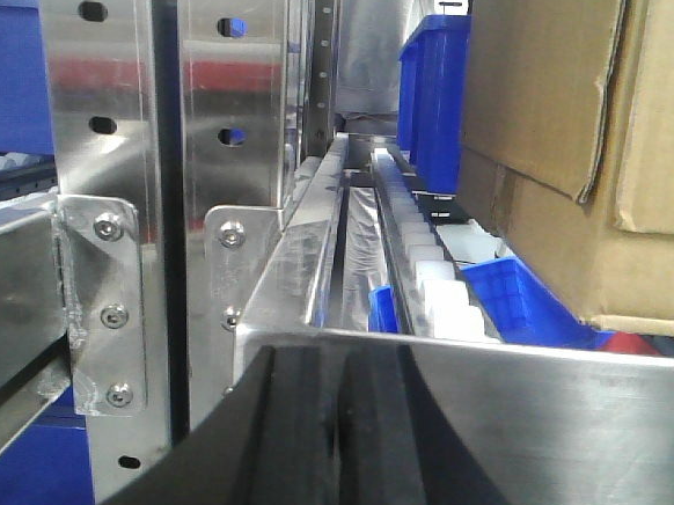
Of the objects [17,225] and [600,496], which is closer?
[600,496]

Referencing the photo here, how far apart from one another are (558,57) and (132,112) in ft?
0.66

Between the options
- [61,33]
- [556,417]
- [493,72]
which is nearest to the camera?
[556,417]

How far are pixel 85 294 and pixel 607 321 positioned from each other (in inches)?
9.64

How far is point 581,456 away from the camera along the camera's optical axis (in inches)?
6.11

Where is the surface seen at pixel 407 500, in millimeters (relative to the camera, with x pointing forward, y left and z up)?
(66, -8, -28)

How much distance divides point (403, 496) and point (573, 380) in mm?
98

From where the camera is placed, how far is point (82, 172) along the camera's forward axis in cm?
26.6

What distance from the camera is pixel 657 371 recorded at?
154 millimetres

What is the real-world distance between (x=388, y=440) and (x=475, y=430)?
0.265ft

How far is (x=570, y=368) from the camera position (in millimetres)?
148

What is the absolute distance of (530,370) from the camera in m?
0.15

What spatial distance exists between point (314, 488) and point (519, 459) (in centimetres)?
10.1

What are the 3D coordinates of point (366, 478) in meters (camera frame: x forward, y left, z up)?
(0.069, -0.003, -0.027)

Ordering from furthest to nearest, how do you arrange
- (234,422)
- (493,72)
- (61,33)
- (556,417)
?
1. (493,72)
2. (61,33)
3. (556,417)
4. (234,422)

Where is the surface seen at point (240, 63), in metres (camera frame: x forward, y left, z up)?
(0.252, 0.043, 0.085)

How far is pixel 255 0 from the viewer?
241 mm

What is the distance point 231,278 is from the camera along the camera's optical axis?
0.29 metres

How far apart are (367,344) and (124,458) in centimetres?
26.9

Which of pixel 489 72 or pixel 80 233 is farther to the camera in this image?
pixel 489 72

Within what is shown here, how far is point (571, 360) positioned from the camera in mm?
146

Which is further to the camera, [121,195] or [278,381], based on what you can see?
[121,195]

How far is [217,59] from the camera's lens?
0.824ft
